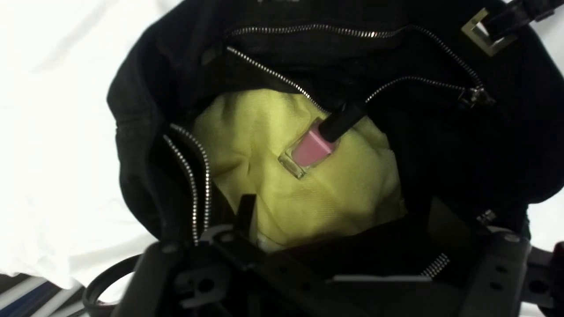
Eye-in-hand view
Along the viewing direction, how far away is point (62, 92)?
0.339 m
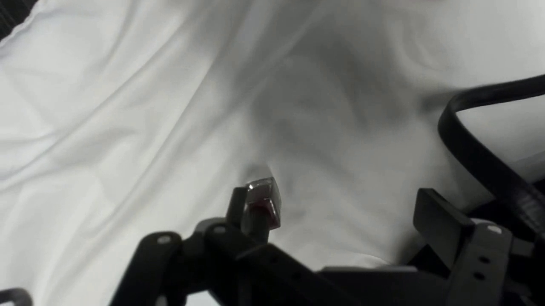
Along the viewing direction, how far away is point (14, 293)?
0.311 m
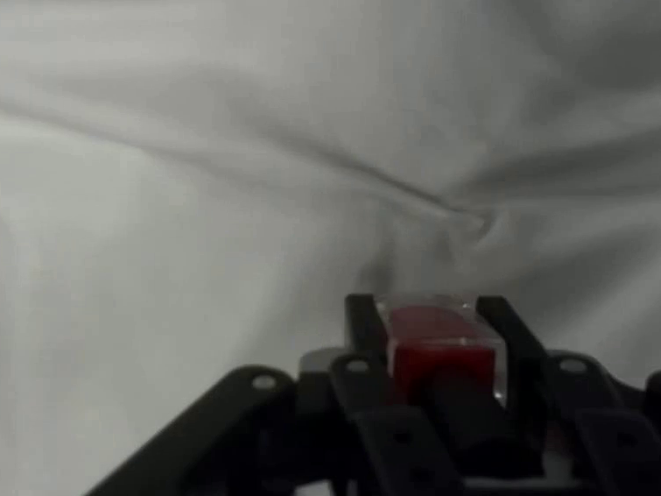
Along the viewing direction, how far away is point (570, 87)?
0.188 m
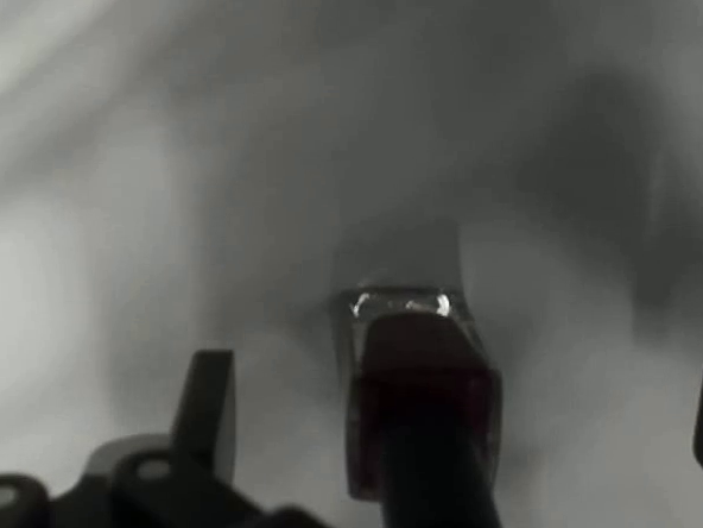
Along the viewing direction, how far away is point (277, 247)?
0.183 m
